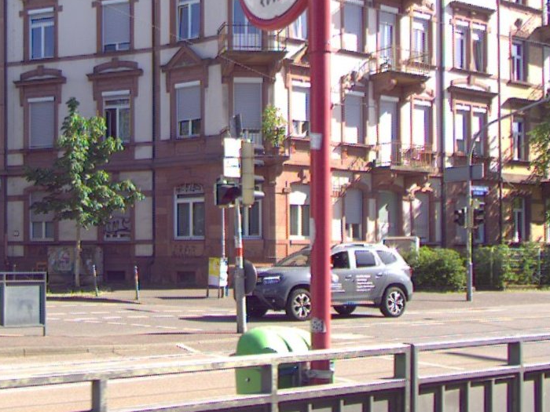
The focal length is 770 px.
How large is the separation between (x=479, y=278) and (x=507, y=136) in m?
10.7

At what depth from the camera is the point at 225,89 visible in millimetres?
29080

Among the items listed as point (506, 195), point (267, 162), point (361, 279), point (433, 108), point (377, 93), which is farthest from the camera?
point (506, 195)

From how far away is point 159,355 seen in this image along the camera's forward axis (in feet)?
35.5

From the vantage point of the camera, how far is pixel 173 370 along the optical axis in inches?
368

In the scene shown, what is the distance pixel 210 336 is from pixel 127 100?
19.6 meters

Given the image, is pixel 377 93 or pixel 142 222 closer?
pixel 142 222

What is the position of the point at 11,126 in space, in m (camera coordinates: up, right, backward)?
(3.28, -10.97, -31.19)

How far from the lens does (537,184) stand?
1608 inches

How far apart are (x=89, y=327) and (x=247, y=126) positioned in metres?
15.5

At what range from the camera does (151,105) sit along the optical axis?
30177 millimetres

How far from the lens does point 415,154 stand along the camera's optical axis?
35.1 meters

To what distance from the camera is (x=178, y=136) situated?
96.5 ft

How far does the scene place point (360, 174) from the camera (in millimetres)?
32935

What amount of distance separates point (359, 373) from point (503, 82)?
106ft

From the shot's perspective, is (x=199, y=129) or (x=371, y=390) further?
(x=199, y=129)

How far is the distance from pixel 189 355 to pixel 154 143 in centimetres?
2020

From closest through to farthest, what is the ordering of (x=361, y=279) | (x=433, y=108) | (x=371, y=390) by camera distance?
(x=371, y=390)
(x=361, y=279)
(x=433, y=108)

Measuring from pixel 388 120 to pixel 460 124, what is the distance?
4.53 metres

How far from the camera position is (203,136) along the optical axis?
29.1m

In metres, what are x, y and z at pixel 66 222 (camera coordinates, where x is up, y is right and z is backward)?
(-0.62, -8.46, -30.65)

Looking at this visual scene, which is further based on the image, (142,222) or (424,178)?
(424,178)

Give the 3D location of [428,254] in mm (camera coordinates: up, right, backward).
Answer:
(-1734, 5369, -30013)
